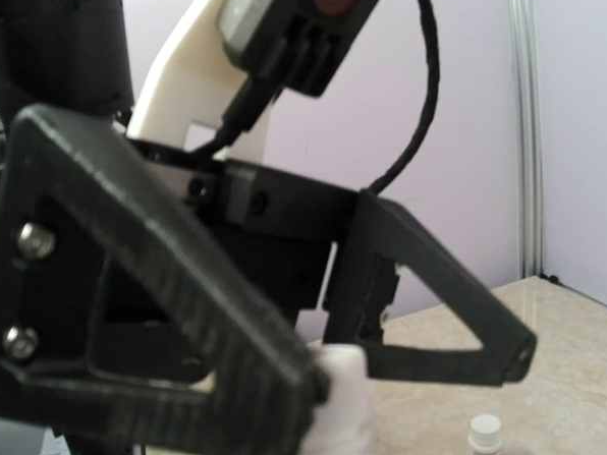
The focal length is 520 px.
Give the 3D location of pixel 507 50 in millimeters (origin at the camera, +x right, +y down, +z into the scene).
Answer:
(357, -309, 849)

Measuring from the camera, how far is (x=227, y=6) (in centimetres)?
13.9

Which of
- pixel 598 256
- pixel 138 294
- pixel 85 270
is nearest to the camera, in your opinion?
pixel 85 270

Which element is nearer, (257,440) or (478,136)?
(257,440)

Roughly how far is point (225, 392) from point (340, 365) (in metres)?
0.02

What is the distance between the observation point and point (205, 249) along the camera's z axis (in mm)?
78

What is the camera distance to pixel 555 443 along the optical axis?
0.50m

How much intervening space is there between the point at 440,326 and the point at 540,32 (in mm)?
524

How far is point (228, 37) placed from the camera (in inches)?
5.34

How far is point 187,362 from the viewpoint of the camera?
142 mm

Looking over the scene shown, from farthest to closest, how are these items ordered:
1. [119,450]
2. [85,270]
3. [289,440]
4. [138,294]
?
1. [119,450]
2. [138,294]
3. [85,270]
4. [289,440]

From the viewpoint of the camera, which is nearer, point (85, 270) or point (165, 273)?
point (165, 273)

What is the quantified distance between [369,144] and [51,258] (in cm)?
73.6

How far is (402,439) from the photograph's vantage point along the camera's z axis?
0.55 metres

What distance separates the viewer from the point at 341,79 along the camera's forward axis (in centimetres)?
76.4

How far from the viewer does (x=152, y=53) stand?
0.66 meters

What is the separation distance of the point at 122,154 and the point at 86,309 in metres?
0.03

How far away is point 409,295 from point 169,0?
0.60 metres

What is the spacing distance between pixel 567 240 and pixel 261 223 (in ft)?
2.84

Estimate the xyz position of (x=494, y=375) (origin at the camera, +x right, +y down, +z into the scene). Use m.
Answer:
(0.054, 0.041, 0.139)

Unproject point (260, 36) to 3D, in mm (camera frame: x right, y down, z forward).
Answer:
(-11, -51, 132)

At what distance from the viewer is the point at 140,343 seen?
0.13 meters

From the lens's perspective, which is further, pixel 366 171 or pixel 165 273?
pixel 366 171
